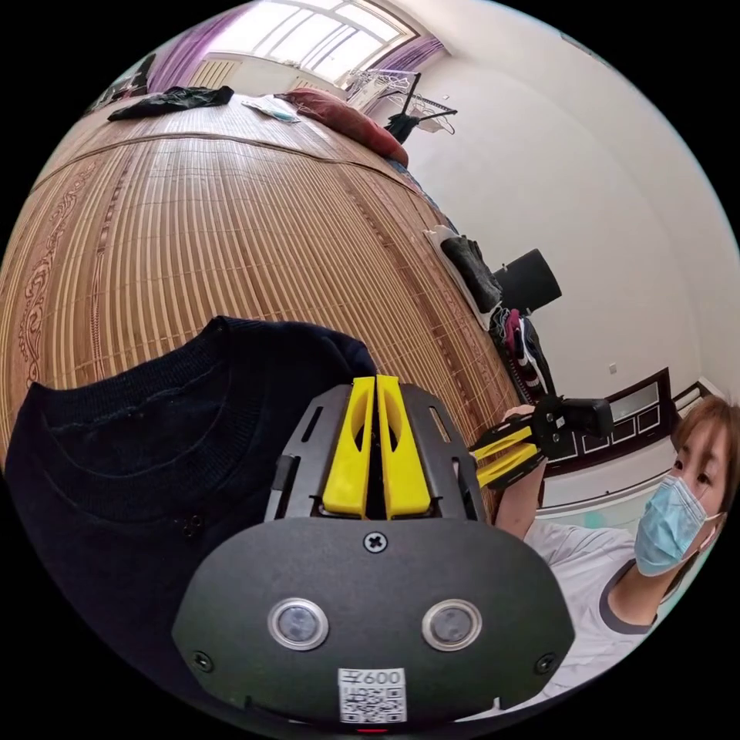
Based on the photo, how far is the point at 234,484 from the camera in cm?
16.4

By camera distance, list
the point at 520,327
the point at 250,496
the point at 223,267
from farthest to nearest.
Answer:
the point at 520,327
the point at 223,267
the point at 250,496

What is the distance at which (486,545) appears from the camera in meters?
0.04

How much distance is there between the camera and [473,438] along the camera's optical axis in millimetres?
476

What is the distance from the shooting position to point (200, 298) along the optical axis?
19.6 centimetres

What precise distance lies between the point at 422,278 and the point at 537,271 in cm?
226.6

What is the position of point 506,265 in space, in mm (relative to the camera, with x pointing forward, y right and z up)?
(2149, 1647, 1335)

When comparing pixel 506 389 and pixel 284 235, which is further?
pixel 506 389

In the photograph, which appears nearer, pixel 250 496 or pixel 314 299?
pixel 250 496

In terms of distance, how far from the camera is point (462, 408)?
48.8 centimetres

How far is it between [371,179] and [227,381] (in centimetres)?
85.0

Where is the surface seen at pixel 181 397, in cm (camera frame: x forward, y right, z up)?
(15.6, -17.9, -2.1)

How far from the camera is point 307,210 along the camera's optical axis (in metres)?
0.37

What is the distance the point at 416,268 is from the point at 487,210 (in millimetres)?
2960

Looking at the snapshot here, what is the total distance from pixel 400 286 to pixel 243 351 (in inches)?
15.30

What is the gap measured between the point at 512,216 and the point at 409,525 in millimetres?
3444

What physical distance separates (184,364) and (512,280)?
290.0cm

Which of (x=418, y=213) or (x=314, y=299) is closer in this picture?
(x=314, y=299)

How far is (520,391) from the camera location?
2.625 ft

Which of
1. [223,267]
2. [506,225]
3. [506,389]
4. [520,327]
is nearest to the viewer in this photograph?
[223,267]

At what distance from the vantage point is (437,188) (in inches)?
95.77

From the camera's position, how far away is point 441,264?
0.64m

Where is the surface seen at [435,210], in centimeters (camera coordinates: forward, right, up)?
(98.1, 35.6, 92.4)
